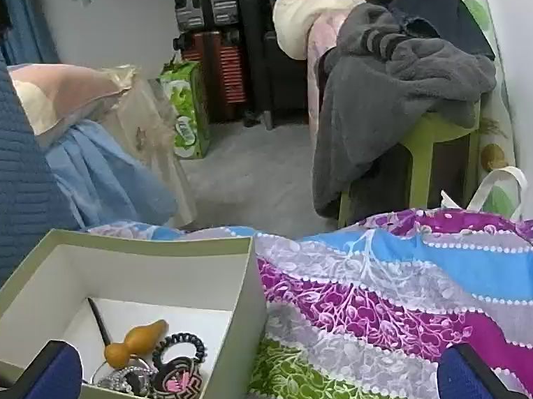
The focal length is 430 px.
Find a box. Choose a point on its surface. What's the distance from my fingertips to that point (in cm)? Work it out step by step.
Where the fingertips would meet: pixel (257, 339), depth ≈ 12.9 cm
Box: pixel (182, 81), depth ≈ 144.1 cm
Ahead = object depth − fingertip depth = 144.1 − 12.9 = 131.2 cm
Right of the fingertips ≈ -25.3 cm
Down from the fingertips ≈ -52.8 cm
Distance = √(ahead² + right² + down²) = √(131.2² + (-25.3)² + (-52.8)²) = 143.7 cm
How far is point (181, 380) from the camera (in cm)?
38.0
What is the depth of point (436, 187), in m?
0.839
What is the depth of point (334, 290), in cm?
45.6
